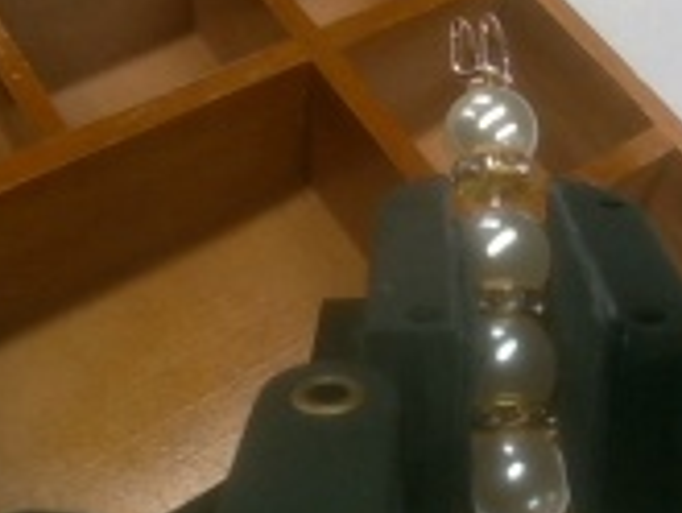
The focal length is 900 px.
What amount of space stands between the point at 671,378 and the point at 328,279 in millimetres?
168

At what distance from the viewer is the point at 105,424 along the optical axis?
0.710 ft

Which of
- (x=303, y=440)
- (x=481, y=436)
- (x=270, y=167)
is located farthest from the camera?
(x=270, y=167)

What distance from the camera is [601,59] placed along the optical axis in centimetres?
22.0

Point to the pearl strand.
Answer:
(498, 324)

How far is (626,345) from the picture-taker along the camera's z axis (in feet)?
0.24

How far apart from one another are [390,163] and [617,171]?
0.05m

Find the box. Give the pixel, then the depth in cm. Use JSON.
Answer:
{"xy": [55, 304], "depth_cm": 22.5}

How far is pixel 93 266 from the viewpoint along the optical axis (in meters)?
0.22

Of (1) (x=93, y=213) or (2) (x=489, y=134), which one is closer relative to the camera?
(2) (x=489, y=134)

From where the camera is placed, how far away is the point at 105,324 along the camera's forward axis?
228mm

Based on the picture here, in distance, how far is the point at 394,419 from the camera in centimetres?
6.9

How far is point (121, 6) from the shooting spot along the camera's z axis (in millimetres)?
250

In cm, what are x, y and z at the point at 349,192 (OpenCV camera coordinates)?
(0.3, -1.7, 22.9)

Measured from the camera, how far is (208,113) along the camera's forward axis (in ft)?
0.67

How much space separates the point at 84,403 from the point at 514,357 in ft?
0.49

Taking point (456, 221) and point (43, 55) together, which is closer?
point (456, 221)

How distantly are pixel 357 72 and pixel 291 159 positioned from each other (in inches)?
1.18

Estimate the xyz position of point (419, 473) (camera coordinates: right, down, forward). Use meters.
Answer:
(0.007, 0.019, 0.079)
